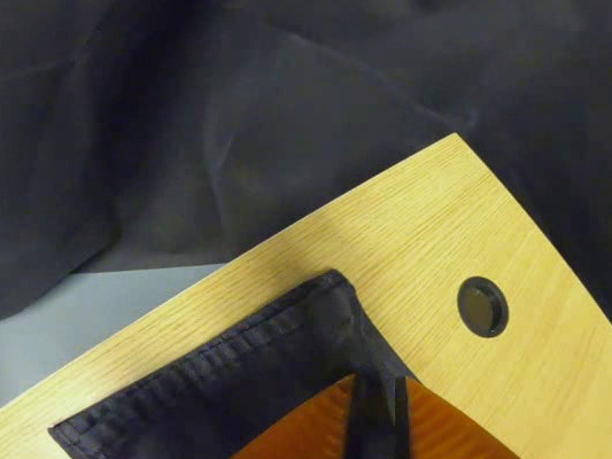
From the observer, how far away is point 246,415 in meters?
0.17

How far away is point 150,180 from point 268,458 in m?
0.68

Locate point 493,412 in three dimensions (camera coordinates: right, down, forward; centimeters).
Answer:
(13.3, 16.0, 21.9)

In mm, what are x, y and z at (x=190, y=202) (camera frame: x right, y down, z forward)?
(-254, -65, 768)

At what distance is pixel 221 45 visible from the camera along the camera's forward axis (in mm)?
455

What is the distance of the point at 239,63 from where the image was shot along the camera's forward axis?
0.50 metres

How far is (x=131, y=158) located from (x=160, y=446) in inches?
22.12

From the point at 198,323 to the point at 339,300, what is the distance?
0.09 m

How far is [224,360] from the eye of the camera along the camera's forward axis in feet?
0.58

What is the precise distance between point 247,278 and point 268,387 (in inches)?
2.94

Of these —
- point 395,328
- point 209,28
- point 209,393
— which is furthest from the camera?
point 209,28

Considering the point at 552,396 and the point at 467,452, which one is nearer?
the point at 467,452

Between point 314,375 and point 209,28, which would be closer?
point 314,375

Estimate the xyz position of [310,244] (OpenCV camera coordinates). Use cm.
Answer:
(0.3, 1.2, 25.1)

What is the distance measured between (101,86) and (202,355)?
1.390 ft

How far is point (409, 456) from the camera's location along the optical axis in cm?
7.8

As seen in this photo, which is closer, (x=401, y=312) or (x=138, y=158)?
(x=401, y=312)

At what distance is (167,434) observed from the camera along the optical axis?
14.7 centimetres

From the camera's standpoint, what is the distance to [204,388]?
0.17 m

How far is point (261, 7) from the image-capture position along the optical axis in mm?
406

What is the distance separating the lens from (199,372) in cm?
17.0

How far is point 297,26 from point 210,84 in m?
0.17

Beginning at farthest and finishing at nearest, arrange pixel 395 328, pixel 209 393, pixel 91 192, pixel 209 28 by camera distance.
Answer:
pixel 91 192 → pixel 209 28 → pixel 395 328 → pixel 209 393
